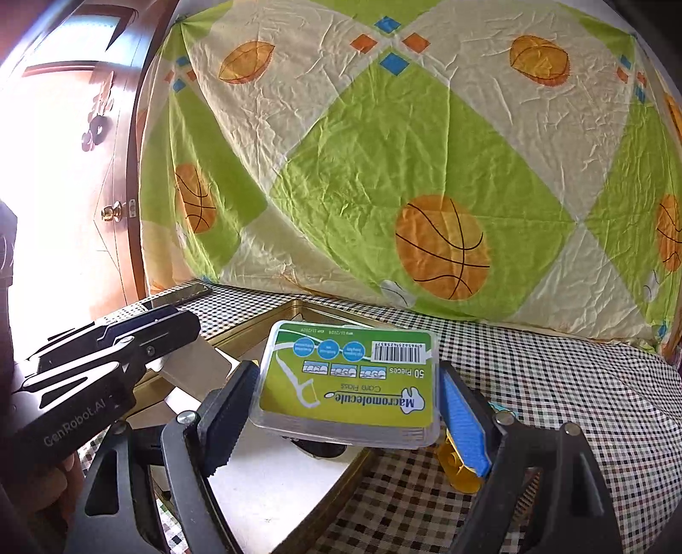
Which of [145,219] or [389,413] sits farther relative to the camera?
[145,219]

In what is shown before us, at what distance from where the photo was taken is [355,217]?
40.0 cm

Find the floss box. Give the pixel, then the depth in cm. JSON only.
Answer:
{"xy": [350, 379], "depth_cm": 10.0}

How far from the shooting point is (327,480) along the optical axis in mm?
157

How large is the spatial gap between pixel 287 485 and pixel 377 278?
0.344m

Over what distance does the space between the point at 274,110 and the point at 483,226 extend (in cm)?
40.1

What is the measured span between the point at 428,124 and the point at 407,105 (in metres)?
0.045

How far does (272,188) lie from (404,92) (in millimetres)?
281

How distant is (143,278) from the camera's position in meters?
0.620

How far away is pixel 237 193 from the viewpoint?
1.522 ft

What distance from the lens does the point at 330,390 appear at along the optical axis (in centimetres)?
9.8

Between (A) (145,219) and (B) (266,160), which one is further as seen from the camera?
(A) (145,219)

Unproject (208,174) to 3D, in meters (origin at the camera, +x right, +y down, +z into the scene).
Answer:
(-0.286, -0.251, 0.457)

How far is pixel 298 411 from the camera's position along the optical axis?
9.3cm

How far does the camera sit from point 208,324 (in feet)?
1.271

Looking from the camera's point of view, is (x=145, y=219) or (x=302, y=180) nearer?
(x=302, y=180)

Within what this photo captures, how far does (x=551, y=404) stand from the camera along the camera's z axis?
0.707 ft

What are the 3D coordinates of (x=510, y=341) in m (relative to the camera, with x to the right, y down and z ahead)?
(0.272, 0.078, 0.362)
